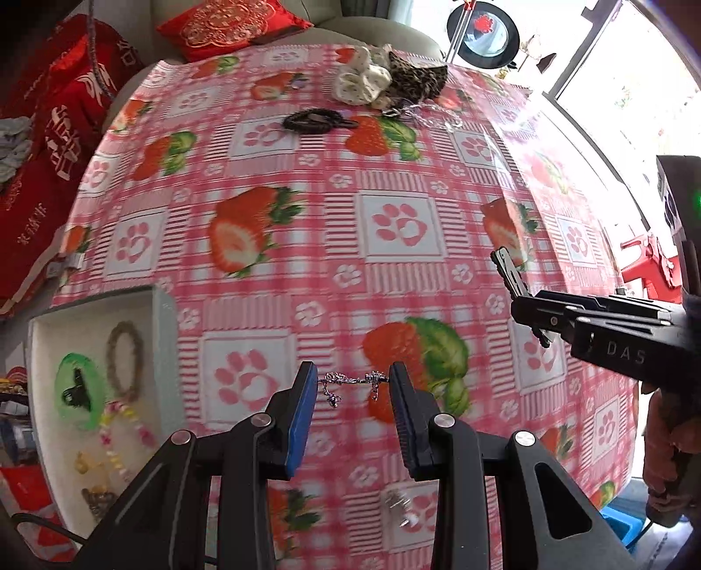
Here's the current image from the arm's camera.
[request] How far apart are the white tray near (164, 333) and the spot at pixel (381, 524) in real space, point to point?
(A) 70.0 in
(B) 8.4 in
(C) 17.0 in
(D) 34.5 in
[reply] B
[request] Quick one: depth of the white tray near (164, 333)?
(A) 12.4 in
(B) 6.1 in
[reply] B
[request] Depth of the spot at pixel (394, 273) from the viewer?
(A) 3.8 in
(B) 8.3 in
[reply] B
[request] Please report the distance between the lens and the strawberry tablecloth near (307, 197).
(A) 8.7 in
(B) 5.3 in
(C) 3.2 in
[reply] A
